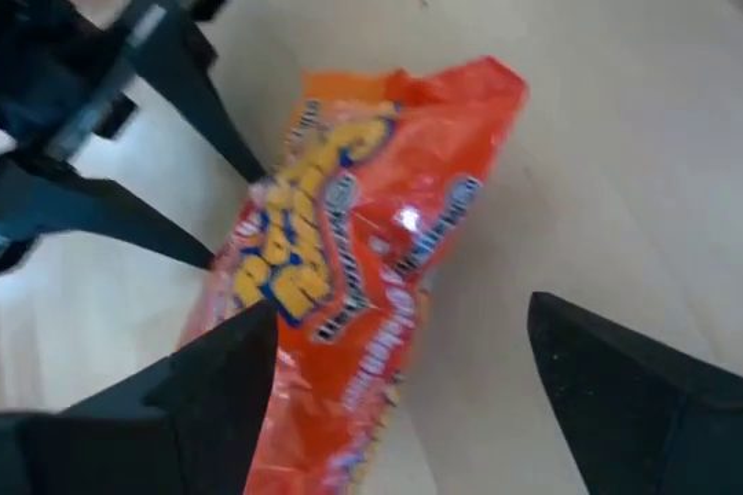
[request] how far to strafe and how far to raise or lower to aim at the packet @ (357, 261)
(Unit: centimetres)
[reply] Left 1.0 cm and up 0.8 cm
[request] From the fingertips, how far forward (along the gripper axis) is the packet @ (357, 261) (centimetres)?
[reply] 2.0 cm
